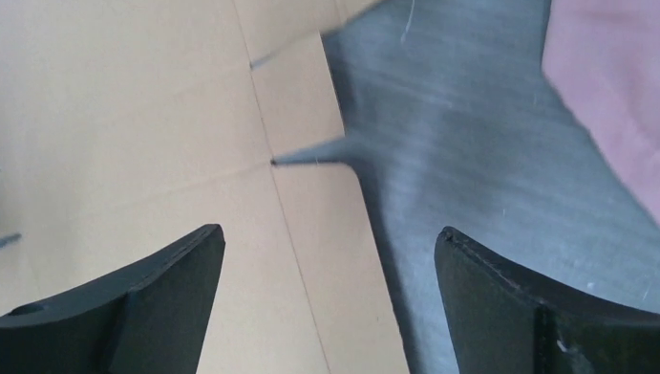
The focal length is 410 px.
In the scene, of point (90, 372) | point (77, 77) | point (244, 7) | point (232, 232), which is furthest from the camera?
point (77, 77)

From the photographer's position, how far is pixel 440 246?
140 mm

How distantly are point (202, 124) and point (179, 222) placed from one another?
70 mm

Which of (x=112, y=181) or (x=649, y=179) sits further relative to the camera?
(x=112, y=181)

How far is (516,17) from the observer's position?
0.192 m

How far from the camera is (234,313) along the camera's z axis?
0.277 meters

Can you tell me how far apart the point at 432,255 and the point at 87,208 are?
0.838 ft

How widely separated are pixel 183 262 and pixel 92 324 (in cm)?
4.2

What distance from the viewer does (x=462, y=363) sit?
0.118 metres

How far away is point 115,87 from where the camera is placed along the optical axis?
284 millimetres

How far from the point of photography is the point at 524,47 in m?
0.192

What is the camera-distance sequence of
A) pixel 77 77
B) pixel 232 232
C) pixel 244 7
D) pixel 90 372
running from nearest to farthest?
pixel 90 372, pixel 244 7, pixel 232 232, pixel 77 77

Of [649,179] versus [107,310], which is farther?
[649,179]

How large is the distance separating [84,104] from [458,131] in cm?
26.0

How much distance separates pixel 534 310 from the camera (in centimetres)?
7.6

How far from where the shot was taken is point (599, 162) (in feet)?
0.620

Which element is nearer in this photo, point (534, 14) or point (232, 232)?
point (534, 14)

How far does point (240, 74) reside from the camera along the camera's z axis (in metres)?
0.247

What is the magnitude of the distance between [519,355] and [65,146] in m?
0.336

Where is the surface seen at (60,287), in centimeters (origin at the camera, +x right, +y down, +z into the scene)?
(-22.0, 8.2, 33.8)

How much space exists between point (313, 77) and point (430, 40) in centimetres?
6.3

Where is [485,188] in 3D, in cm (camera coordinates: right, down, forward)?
(7.9, 0.1, 20.9)

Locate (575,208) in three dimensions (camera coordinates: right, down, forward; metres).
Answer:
(0.118, 0.010, 0.196)
